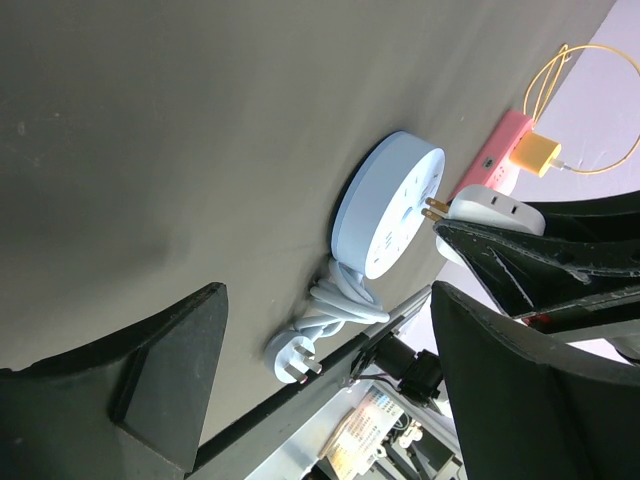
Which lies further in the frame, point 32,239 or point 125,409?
point 32,239

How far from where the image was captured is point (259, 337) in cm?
26.6

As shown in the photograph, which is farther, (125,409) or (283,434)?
(283,434)

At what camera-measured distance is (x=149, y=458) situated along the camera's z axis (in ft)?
0.281

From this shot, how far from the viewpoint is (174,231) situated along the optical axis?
144 mm

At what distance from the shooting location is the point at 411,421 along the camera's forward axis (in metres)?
1.520

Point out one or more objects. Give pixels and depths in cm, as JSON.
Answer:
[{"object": "yellow adapter", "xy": [536, 153], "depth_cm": 47.7}, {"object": "white plug", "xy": [490, 208], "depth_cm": 23.0}]

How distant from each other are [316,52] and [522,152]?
42.3 centimetres

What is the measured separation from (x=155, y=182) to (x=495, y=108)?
411 millimetres

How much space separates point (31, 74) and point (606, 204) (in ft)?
0.838

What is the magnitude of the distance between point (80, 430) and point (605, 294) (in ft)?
0.755

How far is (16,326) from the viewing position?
114 mm

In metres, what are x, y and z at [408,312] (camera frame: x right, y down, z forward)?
(0.175, 0.151, 0.823)

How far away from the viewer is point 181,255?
15.4cm

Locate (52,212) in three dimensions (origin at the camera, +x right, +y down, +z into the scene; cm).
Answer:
(-7.3, -0.8, 10.3)

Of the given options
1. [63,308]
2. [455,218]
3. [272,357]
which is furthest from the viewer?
[272,357]

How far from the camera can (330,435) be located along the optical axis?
3.214 ft

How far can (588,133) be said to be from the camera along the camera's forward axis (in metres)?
0.771
